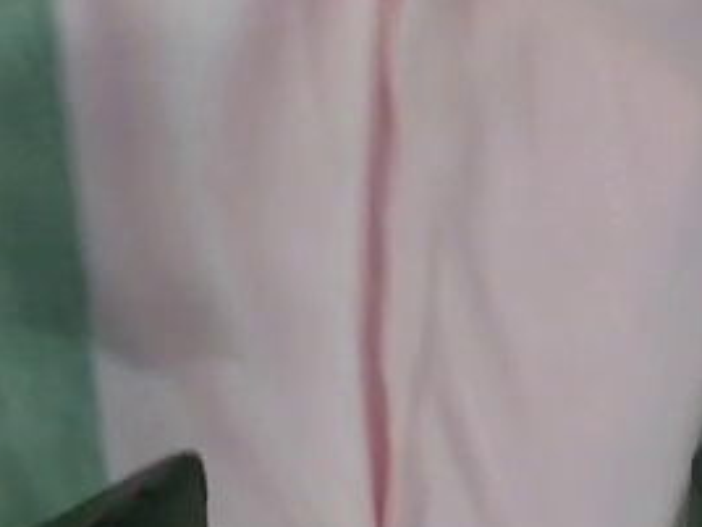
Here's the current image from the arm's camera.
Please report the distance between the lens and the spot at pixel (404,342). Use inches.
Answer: approximately 12.8 in
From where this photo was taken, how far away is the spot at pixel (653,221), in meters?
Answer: approximately 0.265 m
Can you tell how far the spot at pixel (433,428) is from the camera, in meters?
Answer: approximately 0.332 m
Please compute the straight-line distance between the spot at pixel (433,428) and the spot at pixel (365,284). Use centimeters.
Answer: approximately 5.3 cm
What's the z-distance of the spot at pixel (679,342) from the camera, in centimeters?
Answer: approximately 27.5 cm
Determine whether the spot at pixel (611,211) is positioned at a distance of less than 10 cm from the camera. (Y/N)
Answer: N
